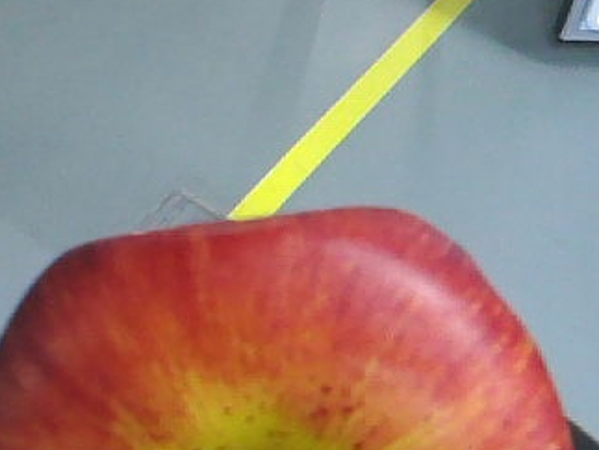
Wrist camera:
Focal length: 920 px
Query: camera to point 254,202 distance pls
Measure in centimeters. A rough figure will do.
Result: Roughly 142 cm.
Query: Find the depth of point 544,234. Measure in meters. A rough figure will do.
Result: That's 1.40 m.
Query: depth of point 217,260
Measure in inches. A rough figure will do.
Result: Its depth is about 4 in.
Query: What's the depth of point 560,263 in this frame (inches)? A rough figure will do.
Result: Roughly 54 in from the viewpoint.
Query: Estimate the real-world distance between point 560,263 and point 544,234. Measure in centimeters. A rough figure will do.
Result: Best guess: 6 cm.
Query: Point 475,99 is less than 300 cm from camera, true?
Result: yep
